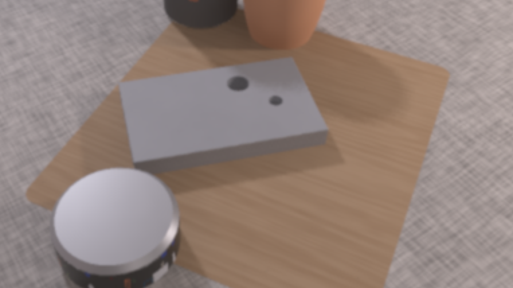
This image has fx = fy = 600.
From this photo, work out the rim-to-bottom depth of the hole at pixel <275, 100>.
About 0.6 cm.

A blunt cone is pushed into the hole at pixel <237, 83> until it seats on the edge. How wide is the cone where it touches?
About 1.9 cm.

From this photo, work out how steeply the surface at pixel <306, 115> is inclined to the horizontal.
About 0 deg.

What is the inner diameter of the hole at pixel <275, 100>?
About 1.2 cm.

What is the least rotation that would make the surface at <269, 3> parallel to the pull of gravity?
About 3 deg.

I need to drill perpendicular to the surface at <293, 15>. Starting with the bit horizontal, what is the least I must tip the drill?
About 5 deg.

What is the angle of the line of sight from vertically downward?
About 42 deg.

